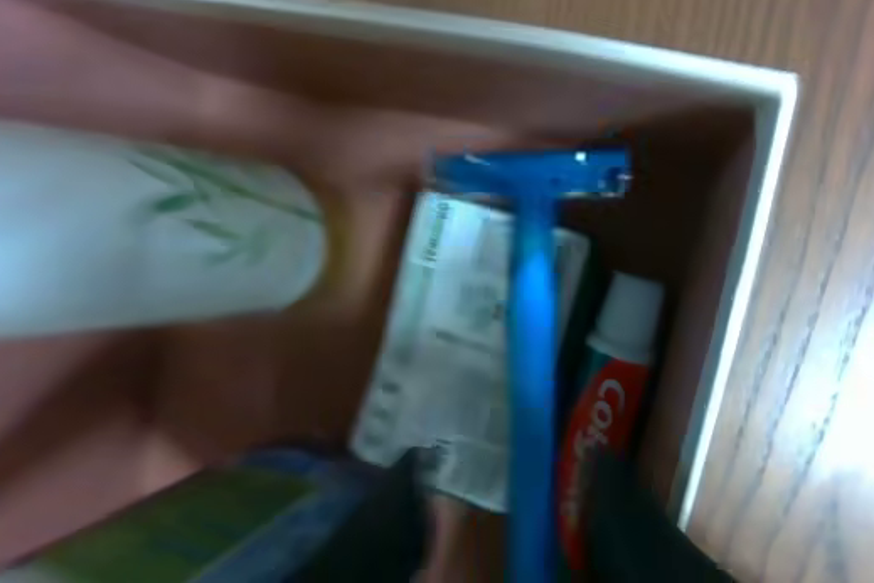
The gripper should point straight at the white bamboo-print tube at (122,229). How far must it move in each in-plane direction in cm?
Answer:
left by 7.9 cm; up by 3.1 cm
How far forward along the approach axis does the red toothpaste at (608,422) sit relative to the gripper's fingertips in cm?
Answer:
4.1 cm
does the tool need to go right to center on the red toothpaste at (608,422)
Answer:
yes
How far off are the gripper fingertips from the printed packet at (448,356) in cm?
Answer:
6.6 cm
How far must you still advance to be level with the white bamboo-print tube at (122,229) in cm?
Answer:
3.8 cm
